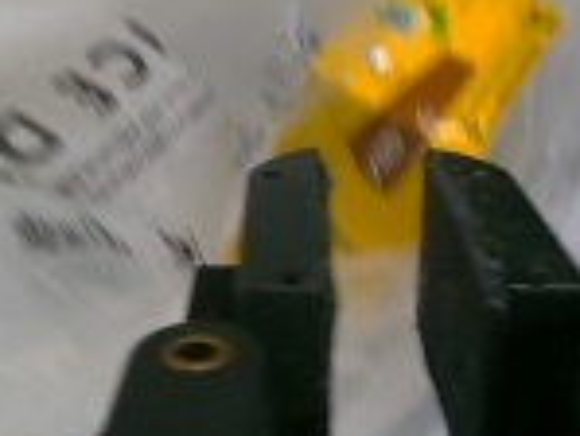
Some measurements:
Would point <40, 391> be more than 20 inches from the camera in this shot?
nope
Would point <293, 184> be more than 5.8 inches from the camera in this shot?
nope
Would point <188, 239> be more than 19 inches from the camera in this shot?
nope
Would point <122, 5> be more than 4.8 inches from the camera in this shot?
yep
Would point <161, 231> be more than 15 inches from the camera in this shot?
nope
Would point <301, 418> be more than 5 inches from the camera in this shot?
nope
